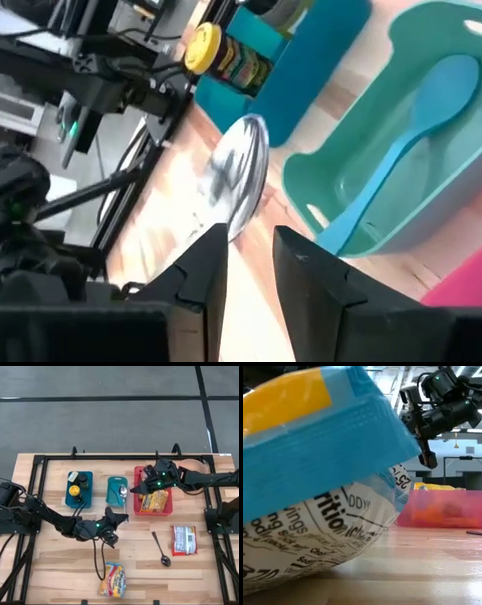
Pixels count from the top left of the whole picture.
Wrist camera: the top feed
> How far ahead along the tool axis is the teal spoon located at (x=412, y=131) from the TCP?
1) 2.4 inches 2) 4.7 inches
2) 4.7 inches
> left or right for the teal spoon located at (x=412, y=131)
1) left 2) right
2) right
